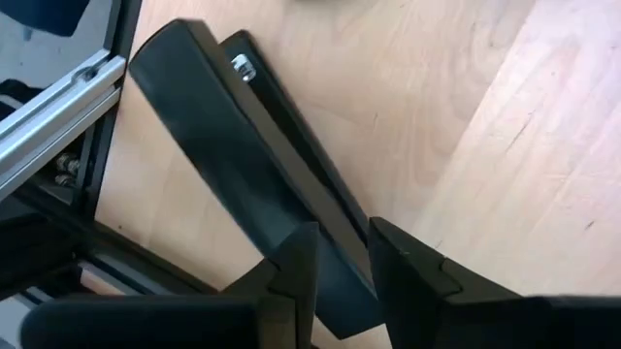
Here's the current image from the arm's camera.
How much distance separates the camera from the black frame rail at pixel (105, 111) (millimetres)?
around 184 mm
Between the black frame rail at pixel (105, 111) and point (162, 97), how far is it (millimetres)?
around 101 mm
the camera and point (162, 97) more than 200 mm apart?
no
